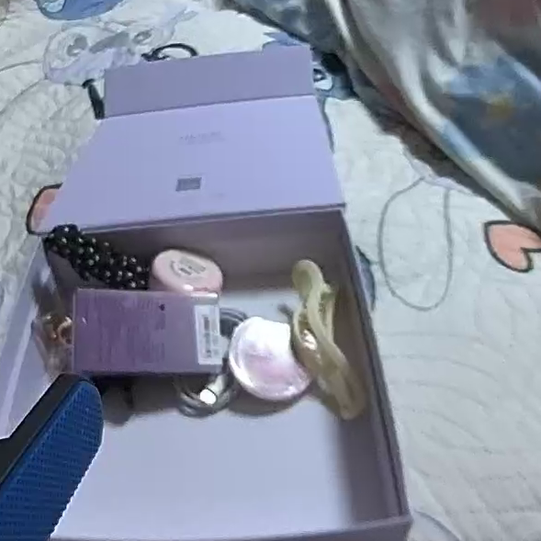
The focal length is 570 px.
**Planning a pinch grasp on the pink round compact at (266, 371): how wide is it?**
3.9 cm.

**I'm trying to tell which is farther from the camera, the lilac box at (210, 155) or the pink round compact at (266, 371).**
The lilac box.

